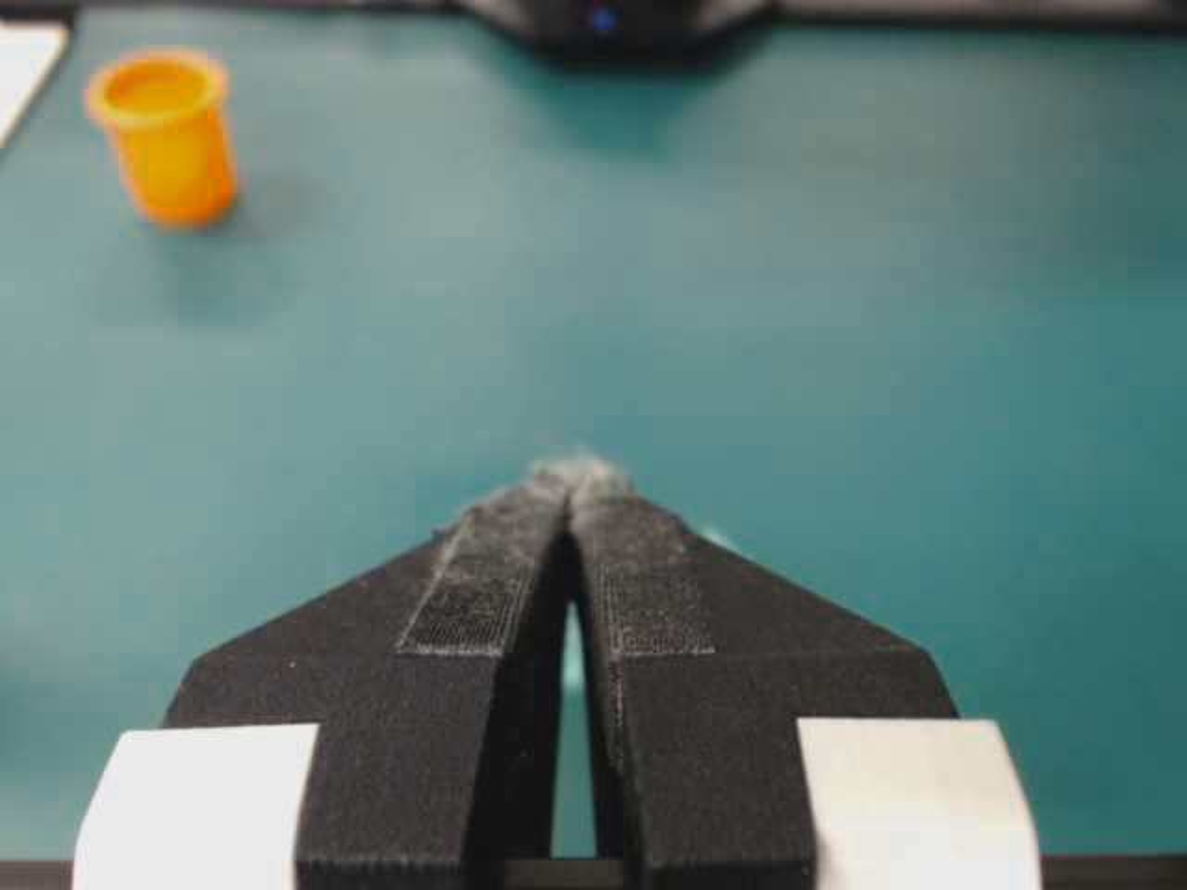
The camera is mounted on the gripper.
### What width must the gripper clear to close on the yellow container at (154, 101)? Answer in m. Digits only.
0.05

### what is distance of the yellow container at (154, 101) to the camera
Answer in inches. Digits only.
22

